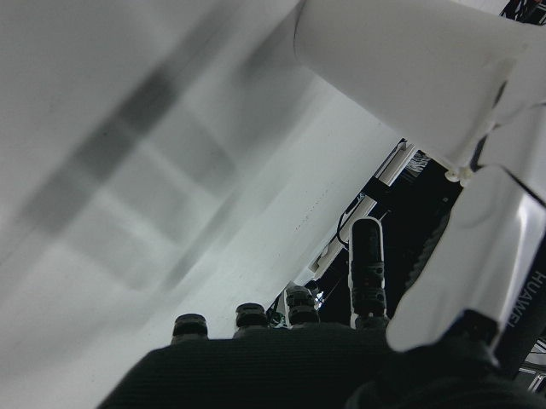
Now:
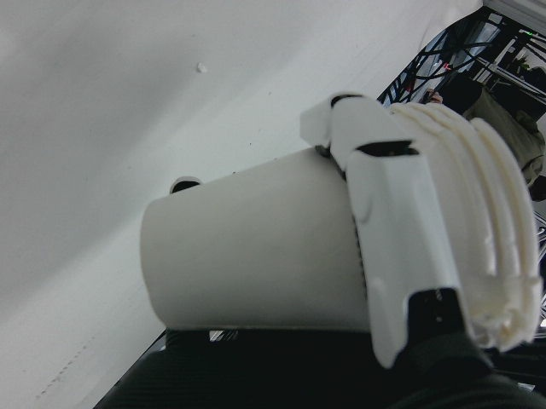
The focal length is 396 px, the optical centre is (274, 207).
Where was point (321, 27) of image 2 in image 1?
out of view
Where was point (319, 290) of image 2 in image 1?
out of view
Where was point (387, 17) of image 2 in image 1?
out of view
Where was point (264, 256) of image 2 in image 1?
out of view
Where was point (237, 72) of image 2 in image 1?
out of view
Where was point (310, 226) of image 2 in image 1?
out of view
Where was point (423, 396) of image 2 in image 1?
on the gripper
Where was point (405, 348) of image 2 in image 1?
on the gripper
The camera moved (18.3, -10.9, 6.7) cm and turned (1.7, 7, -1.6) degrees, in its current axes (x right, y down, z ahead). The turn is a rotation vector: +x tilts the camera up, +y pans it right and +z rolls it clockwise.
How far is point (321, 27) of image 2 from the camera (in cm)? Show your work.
Match in image 1: out of view, so can't triangulate
Estimated depth ≈ 35.7 cm
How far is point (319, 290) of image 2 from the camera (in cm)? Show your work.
Match in image 1: out of view, so can't triangulate
Estimated depth ≈ 10.8 cm
